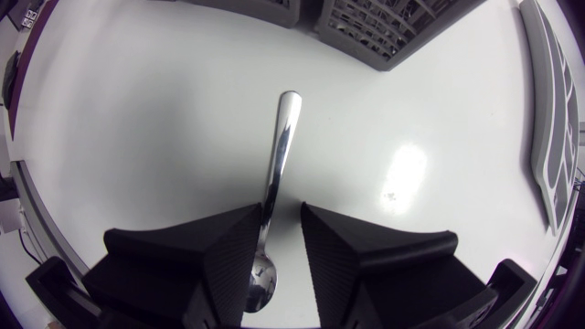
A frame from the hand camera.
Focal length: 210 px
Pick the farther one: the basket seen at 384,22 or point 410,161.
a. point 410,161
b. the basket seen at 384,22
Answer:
a
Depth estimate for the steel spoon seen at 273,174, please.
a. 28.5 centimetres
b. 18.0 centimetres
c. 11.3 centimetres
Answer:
c
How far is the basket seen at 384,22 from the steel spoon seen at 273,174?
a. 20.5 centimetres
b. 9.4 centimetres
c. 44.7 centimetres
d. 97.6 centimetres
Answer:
b
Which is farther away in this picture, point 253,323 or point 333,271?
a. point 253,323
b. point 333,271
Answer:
a
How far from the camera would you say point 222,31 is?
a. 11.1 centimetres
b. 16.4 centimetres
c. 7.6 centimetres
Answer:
a
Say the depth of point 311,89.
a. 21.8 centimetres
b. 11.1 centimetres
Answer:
b
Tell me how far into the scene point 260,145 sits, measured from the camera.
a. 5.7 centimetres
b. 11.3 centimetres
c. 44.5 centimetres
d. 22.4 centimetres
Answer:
b
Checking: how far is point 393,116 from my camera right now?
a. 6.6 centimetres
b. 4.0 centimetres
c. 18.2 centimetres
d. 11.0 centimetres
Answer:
d
